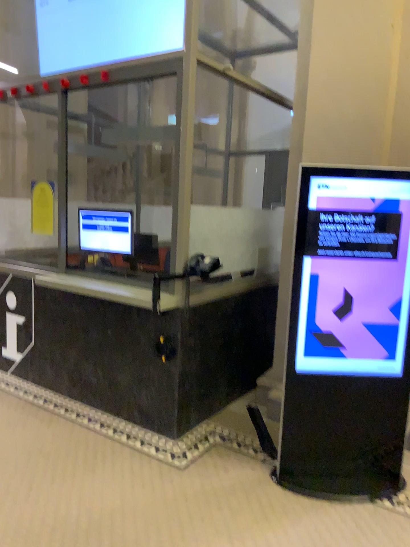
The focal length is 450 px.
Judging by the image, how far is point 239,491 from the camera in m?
2.56

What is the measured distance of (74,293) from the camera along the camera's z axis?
333 cm

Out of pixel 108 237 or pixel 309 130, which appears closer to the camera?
pixel 309 130

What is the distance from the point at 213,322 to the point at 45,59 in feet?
9.53

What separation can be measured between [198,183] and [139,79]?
40.0 inches

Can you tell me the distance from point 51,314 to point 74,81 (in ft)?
5.97

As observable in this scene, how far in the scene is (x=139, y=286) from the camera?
3.03 meters

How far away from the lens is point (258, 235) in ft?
13.0

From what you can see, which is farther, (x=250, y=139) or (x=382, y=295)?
(x=250, y=139)

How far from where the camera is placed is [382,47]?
9.44 feet

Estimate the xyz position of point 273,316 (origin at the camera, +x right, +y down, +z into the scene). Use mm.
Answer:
(562, 396, 3686)

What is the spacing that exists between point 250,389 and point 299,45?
2.68 m

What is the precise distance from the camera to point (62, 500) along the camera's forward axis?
2.40 meters

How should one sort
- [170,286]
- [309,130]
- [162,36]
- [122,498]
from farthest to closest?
[162,36], [309,130], [170,286], [122,498]

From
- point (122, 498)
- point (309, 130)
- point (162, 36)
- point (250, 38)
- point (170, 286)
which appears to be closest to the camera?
point (122, 498)

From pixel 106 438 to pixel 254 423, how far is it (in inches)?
39.9

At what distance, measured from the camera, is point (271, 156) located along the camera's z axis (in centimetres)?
404

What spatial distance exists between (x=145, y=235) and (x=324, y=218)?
259 cm

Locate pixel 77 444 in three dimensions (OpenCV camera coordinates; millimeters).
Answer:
(-831, 1154, 2961)

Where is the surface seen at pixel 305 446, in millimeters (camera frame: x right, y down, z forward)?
(587, 1039, 2633)

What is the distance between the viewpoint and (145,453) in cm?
290

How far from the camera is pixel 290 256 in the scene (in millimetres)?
2625

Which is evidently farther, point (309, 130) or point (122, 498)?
point (309, 130)
